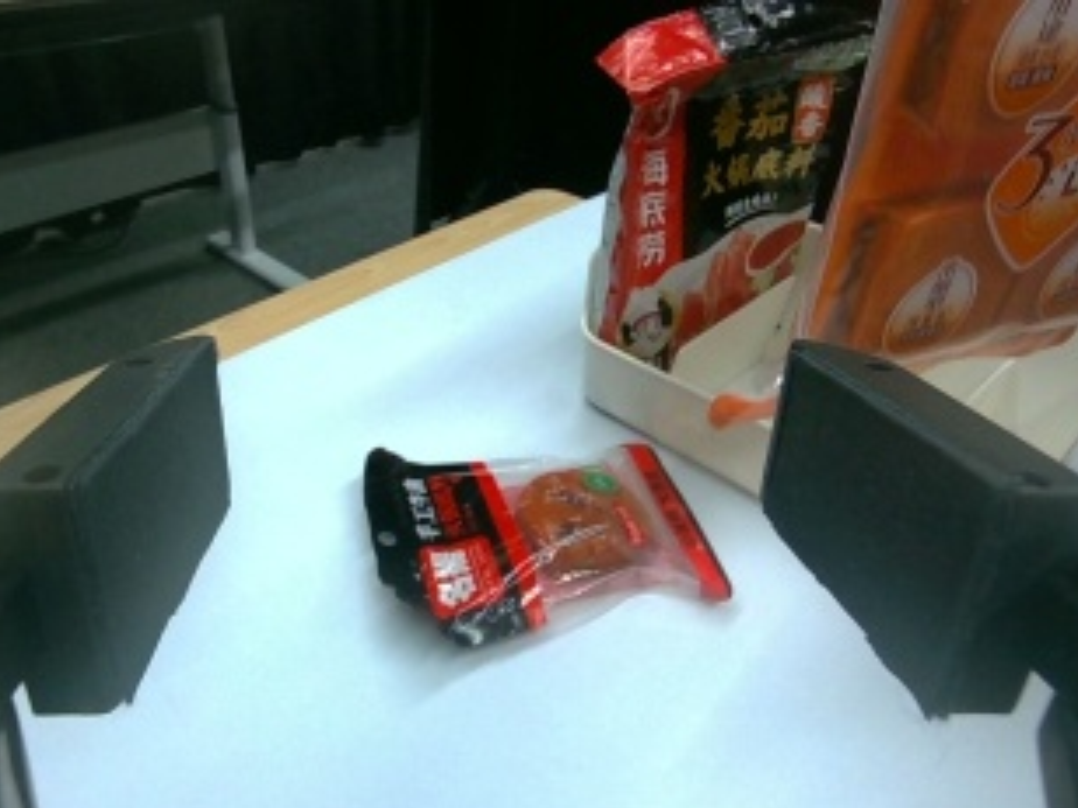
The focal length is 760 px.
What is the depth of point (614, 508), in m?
0.347
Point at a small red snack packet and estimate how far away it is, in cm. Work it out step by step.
Pixel: (509, 536)
Endpoints: (376, 548), (705, 543)
Span in the image = √((705 − 376)² + (548 − 543)²) = 329 px
Physical span ≈ 14.8 cm
Depth = focal length × physical span / span in the image = 760 × 14.8 / 329 = 34.2 cm
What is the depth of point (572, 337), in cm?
50.9
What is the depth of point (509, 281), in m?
0.567
